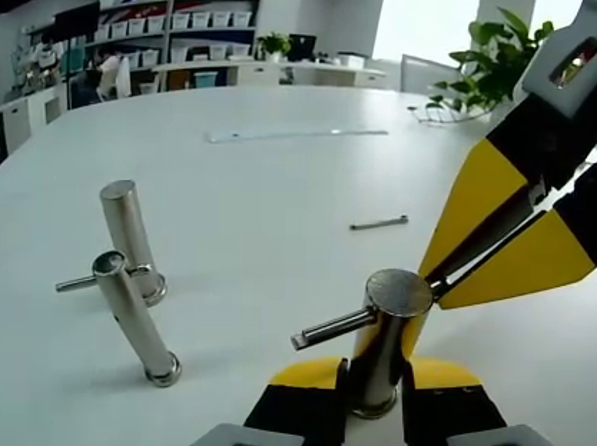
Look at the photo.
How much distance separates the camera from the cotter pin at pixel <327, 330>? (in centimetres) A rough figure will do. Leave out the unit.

7

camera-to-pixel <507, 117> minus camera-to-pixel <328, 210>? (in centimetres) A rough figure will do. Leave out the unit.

-17

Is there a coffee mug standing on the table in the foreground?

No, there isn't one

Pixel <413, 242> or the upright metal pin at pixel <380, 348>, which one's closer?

upright metal pin at pixel <380, 348>

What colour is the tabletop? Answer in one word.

White

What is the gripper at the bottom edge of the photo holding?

A metal post

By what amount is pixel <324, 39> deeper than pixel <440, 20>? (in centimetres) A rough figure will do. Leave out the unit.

216

